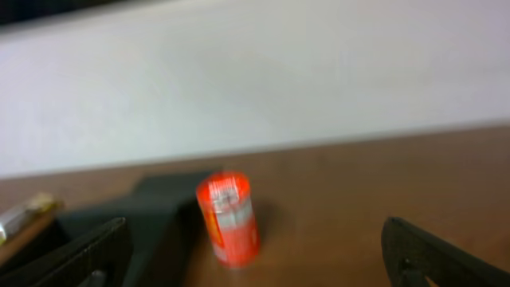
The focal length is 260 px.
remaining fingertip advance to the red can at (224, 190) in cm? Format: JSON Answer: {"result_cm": 21.8}
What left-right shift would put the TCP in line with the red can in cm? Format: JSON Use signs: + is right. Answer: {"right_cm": -4.0}
